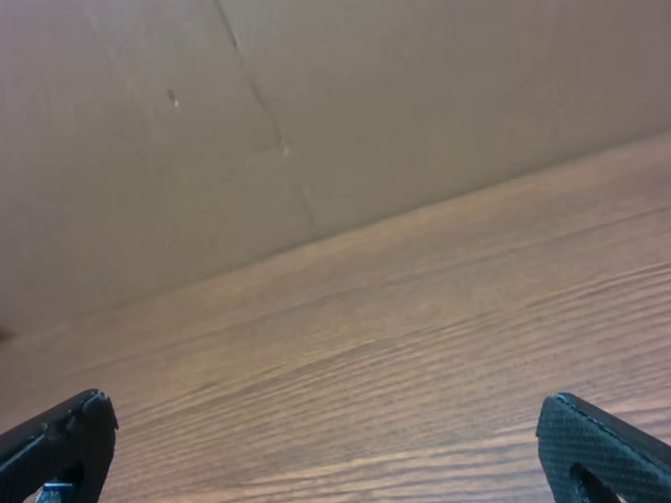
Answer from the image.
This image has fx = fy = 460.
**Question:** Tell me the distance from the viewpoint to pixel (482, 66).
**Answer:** 21.2 in

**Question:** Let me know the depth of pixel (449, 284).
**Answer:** 17.6 in

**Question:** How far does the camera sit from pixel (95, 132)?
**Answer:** 22.8 in

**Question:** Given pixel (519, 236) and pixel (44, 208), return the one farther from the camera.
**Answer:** pixel (44, 208)

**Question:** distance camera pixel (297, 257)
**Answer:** 24.8 in

